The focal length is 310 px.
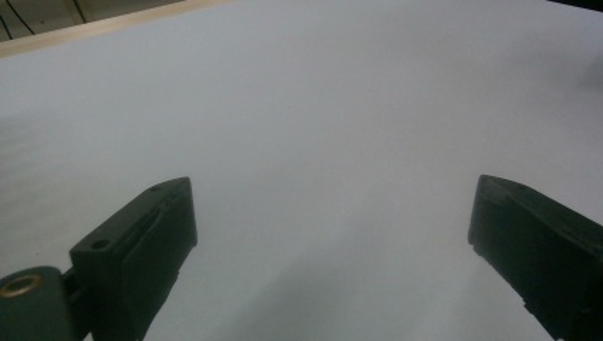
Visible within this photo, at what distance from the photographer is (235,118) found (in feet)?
0.743

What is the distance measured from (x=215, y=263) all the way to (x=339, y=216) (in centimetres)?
6.8

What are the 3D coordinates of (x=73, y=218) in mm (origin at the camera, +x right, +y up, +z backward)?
(-122, -25, -163)

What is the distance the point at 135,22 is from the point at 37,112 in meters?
0.217

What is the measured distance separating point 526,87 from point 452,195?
0.163 m

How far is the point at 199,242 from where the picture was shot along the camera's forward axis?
0.155 meters

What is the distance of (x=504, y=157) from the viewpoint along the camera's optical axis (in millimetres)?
204

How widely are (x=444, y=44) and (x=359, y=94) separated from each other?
14.3cm

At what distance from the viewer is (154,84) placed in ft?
0.843

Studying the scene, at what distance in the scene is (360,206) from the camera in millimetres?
172

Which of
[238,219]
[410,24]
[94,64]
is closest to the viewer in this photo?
[238,219]

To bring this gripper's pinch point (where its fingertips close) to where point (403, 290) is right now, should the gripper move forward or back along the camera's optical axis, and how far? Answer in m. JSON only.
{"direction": "forward", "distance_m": 0.026}

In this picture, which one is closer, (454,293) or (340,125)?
(454,293)

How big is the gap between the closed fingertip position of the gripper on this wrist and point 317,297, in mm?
54

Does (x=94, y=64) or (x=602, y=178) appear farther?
(x=94, y=64)

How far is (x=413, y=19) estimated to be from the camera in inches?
14.54

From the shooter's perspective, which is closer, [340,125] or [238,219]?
[238,219]

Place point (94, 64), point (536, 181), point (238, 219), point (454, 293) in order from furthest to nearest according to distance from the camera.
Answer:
point (94, 64) → point (536, 181) → point (238, 219) → point (454, 293)

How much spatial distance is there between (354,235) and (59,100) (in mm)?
248

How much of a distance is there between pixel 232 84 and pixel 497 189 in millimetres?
221

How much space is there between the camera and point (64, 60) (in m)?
0.284

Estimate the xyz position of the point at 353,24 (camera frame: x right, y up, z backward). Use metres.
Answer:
(0.059, 0.167, -0.351)

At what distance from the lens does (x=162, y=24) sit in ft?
1.124

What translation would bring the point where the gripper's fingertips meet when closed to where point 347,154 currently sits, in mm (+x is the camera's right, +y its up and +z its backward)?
(20, 18, -89)

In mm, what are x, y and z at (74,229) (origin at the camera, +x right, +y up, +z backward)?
(-117, -30, -158)

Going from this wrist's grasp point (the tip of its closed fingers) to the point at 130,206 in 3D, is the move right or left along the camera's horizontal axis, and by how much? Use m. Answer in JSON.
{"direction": "left", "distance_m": 0.051}

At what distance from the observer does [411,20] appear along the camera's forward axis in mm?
365
